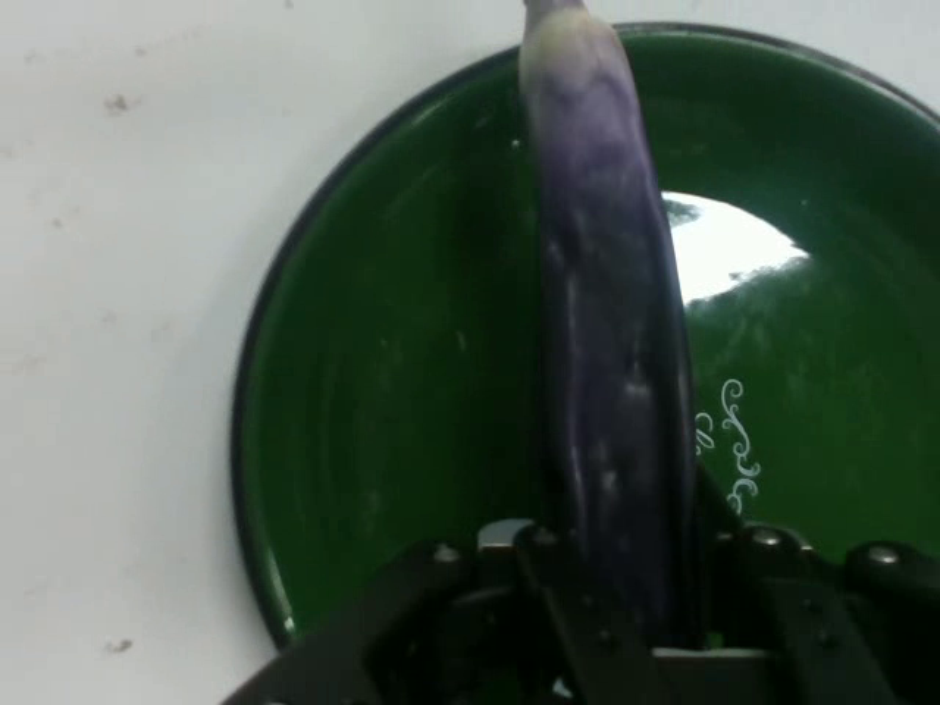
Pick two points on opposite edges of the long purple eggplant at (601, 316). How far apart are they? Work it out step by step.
Actual span: about 2.5 cm
Endpoints: (546, 322), (682, 309)
Apparent span = sqrt((682 - 546)^2 + (322 - 309)^2) = 137 px
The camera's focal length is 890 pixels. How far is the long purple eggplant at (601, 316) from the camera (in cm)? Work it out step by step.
Depth = focal length * actual span / apparent span = 890 * 2.5 / 137 = 16.2 cm
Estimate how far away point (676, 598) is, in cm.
15.4
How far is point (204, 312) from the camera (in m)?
0.272
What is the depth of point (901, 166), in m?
0.258
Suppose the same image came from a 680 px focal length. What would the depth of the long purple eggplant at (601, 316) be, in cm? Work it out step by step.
Depth = focal length * actual span / apparent span = 680 * 2.5 / 137 = 12.4 cm
